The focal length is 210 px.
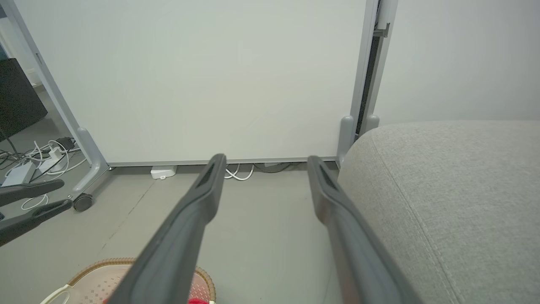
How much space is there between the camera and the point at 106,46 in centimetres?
57.9

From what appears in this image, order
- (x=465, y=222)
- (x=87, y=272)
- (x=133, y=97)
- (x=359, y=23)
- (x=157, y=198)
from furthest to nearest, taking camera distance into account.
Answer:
(x=157, y=198) → (x=133, y=97) → (x=359, y=23) → (x=87, y=272) → (x=465, y=222)

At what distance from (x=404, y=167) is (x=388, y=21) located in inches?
17.14

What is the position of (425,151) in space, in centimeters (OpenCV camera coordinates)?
(23.2, 0.1, 29.9)

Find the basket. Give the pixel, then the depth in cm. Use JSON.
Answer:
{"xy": [90, 283], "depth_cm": 38.8}

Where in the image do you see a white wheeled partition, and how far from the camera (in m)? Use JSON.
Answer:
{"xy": [202, 80], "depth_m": 0.624}

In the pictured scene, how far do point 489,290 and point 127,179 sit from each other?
1.047m

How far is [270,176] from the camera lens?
812 millimetres

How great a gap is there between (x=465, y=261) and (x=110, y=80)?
2.885 ft

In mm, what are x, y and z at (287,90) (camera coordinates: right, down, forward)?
(57, -183, 630)

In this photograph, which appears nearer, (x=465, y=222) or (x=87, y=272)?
(x=465, y=222)

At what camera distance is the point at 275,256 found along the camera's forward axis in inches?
21.59

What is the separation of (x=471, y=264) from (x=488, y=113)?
0.729 meters

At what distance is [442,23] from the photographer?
50.1 centimetres

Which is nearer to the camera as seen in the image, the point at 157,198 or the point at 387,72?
the point at 387,72

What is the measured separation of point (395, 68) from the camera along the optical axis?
57.6cm

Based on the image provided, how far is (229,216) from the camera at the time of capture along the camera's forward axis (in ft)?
2.190

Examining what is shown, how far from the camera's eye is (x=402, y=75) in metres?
0.585

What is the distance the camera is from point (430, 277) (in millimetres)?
184

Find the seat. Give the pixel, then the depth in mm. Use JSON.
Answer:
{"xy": [447, 194], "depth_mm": 229}
